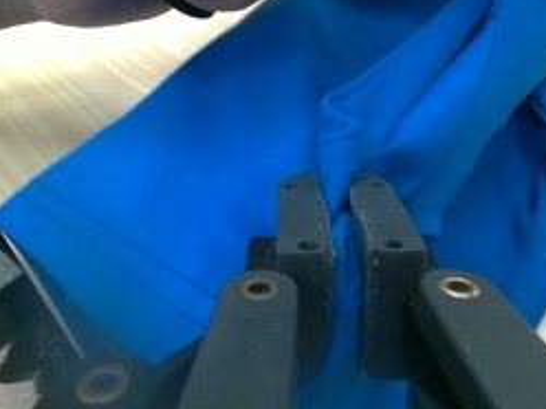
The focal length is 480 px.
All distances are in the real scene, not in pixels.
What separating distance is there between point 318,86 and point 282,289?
122 mm

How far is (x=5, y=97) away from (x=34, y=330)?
0.541ft

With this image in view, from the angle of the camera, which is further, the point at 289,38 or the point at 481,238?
the point at 289,38

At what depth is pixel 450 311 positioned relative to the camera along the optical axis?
65 mm

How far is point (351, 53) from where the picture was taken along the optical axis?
0.602 ft

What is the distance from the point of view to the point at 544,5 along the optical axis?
0.435ft

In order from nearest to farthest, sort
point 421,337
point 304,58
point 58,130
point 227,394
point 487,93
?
point 227,394 < point 421,337 < point 487,93 < point 304,58 < point 58,130

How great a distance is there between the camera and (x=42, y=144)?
219 millimetres

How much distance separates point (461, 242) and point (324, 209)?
68mm

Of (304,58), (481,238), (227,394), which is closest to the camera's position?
(227,394)

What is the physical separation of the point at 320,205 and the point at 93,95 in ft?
0.579

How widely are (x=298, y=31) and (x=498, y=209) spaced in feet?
0.336

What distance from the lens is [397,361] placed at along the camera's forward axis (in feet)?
0.272

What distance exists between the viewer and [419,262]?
7.8 centimetres

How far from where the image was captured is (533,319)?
0.431 feet

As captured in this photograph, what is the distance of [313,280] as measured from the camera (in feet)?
0.264

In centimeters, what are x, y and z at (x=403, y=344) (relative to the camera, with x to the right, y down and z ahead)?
(2.2, 2.4, 8.1)

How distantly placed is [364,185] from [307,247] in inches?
1.23

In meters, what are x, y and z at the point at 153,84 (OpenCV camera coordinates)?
(-0.058, -0.058, 0.230)

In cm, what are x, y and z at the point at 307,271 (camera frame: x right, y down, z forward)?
(0.6, 1.1, 8.0)

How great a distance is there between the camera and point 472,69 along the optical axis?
0.122 meters

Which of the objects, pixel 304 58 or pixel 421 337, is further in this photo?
pixel 304 58

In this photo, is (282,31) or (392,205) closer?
(392,205)
